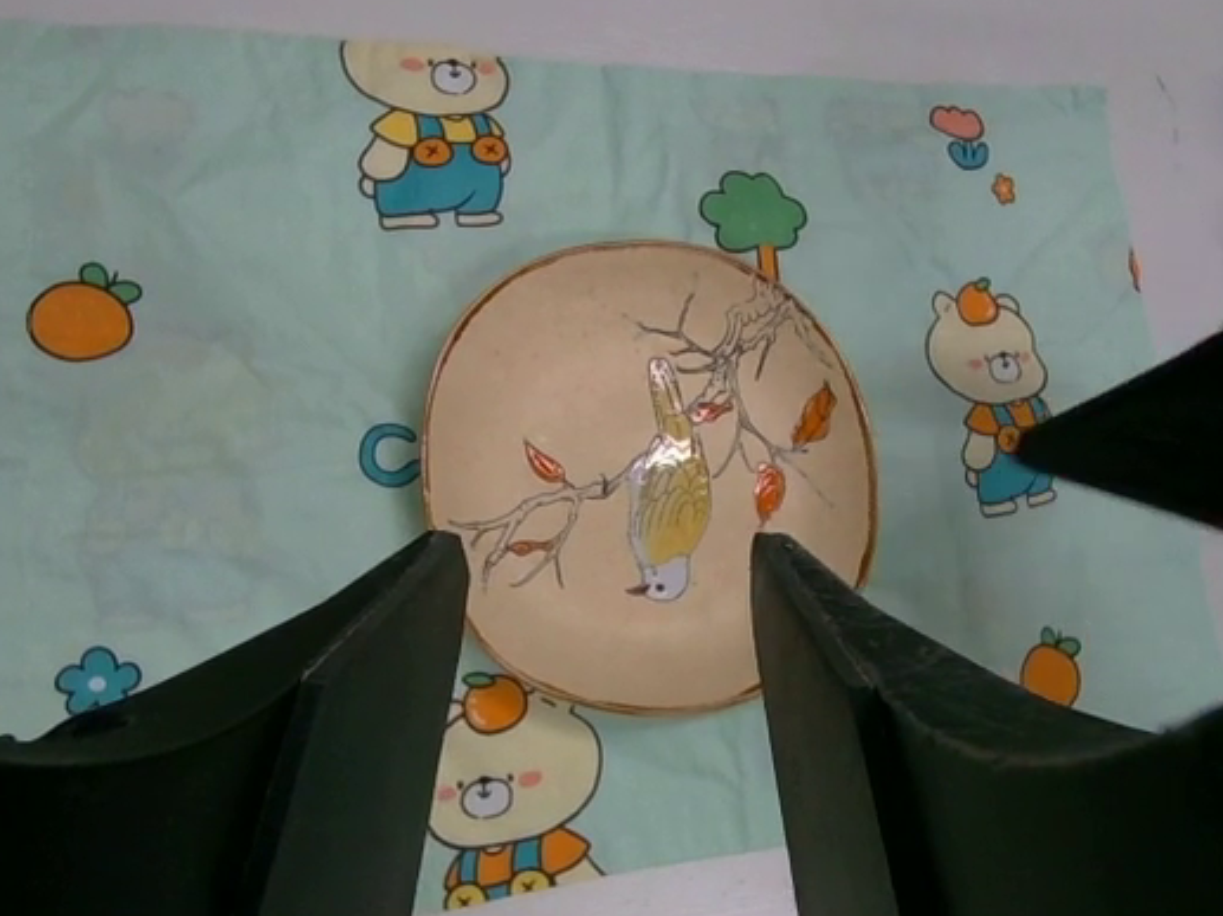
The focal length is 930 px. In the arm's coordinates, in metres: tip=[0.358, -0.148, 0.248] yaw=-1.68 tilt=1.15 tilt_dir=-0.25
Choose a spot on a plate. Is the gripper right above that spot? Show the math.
Plate: pixel (639, 405)
Where the gripper would land: (459, 628)
Offset right in the picture: about 0.072 m
Offset up in the picture: about 0.093 m
Picture right, in the arm's axes = (cos(yaw), sin(yaw)) = (cos(-1.68), sin(-1.68)) = (-0.109, -0.994)
Picture up, in the arm's axes = (-sin(yaw), cos(yaw)) = (0.994, -0.109)
Move = offset right * picture right + offset up * picture up = 0.072 * (-0.109, -0.994) + 0.093 * (0.994, -0.109) = (0.085, -0.082) m
New position = tip + move = (0.358, -0.148) + (0.085, -0.082) = (0.443, -0.230) m
Distance to move = sqrt(0.085^2 + (-0.082)^2) = 0.118 m
Lined up (within 0.02 m)? 0.118 >= 0.02, so no
